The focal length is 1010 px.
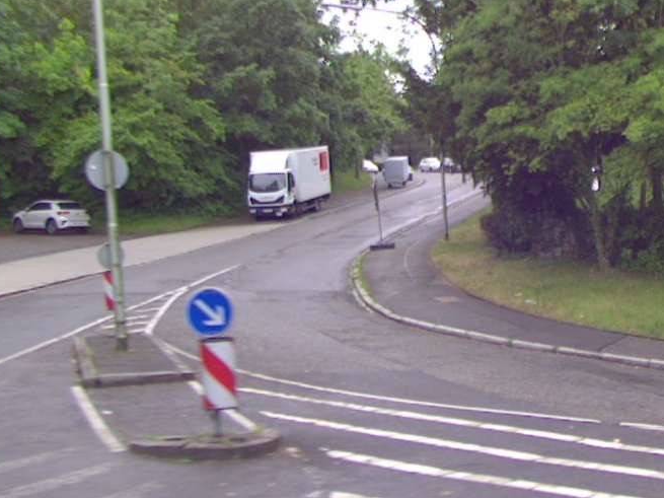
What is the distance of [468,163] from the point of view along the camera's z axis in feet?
83.0

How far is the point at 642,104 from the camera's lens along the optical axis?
75.6ft

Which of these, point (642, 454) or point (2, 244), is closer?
point (642, 454)

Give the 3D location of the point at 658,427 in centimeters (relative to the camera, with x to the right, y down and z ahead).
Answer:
(357, 188, 1059)

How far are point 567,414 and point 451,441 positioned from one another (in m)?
2.23

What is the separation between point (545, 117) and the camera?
22.4 m

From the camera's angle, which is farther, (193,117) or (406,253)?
(193,117)

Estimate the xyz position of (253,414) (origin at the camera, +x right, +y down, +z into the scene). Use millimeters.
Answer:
(-828, 1736, 11060)

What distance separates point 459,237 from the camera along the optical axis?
33115mm

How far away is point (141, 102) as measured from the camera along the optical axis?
5067 cm

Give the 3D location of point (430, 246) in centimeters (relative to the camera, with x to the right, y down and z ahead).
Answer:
(316, -7, 3194)

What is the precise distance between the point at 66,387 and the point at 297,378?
295 centimetres

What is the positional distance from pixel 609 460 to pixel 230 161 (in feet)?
168

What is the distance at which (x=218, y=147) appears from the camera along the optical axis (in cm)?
5514

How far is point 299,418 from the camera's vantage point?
1074 cm

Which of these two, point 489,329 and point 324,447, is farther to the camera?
point 489,329

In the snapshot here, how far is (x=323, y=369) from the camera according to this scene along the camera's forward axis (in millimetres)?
14621

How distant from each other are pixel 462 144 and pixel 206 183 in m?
29.2

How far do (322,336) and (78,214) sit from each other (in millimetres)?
31918

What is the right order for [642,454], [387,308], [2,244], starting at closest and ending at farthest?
[642,454] < [387,308] < [2,244]

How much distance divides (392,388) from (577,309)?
27.3ft

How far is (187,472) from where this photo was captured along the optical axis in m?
8.46

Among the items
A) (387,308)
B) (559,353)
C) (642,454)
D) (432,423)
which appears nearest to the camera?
(642,454)
